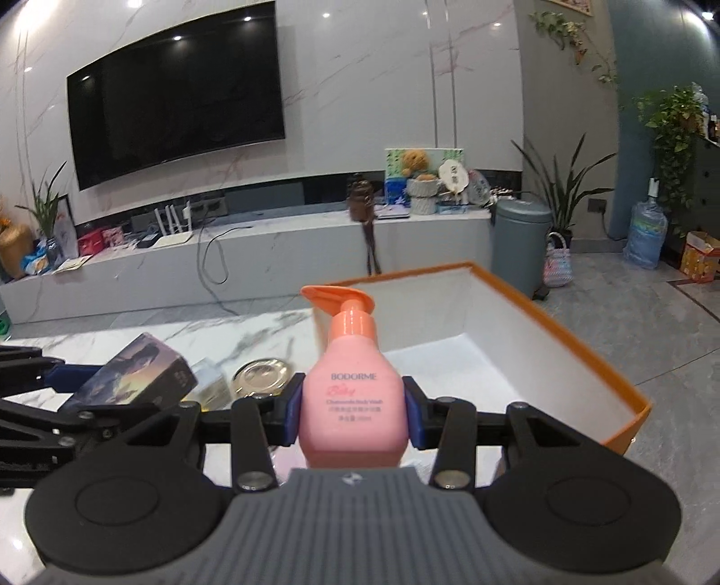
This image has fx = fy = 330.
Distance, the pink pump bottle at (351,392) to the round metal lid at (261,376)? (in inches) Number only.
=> 11
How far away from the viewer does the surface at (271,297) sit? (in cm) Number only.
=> 151
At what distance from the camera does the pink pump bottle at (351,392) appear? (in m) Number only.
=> 0.12
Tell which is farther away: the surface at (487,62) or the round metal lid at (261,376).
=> surface at (487,62)
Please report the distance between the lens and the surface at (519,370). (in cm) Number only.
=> 35
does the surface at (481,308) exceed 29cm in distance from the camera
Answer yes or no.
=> yes
